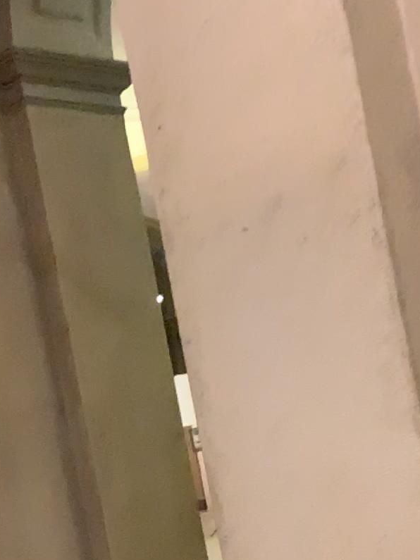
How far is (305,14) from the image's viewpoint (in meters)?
2.03

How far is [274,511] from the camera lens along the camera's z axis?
6.90 feet

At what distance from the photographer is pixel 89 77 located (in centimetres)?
494

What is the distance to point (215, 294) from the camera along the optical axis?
2.19 meters

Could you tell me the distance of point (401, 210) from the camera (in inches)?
78.6

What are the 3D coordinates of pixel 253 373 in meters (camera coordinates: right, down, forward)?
(0.08, 0.18, 2.13)

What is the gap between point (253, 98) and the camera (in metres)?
2.12

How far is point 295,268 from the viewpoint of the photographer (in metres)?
2.05

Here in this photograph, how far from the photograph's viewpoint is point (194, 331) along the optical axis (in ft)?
7.30

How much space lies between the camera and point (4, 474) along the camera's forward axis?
425 cm
